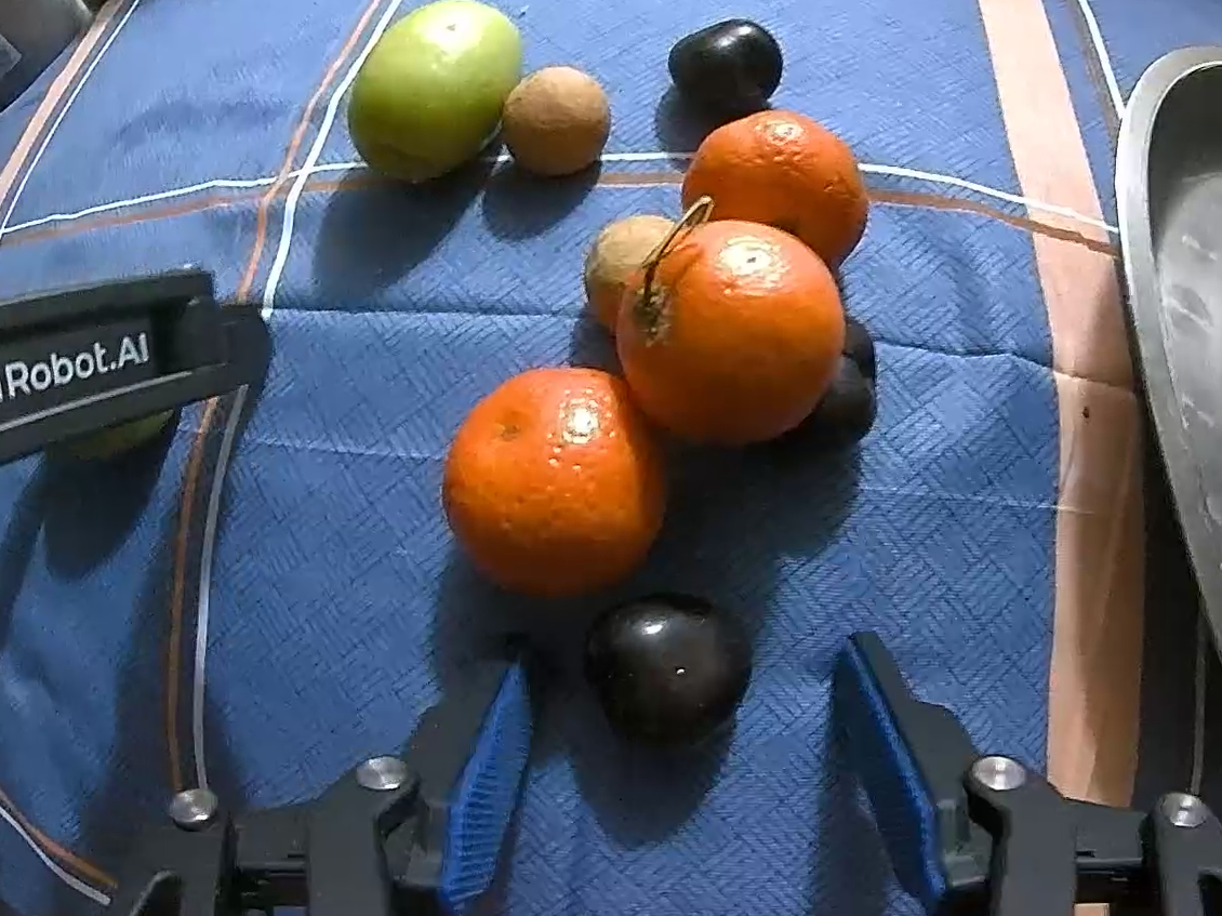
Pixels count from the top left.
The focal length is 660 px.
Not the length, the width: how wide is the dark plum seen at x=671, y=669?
approx. 28 mm
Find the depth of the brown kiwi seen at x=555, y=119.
approx. 127 mm
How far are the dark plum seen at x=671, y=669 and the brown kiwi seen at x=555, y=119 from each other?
approx. 114 mm
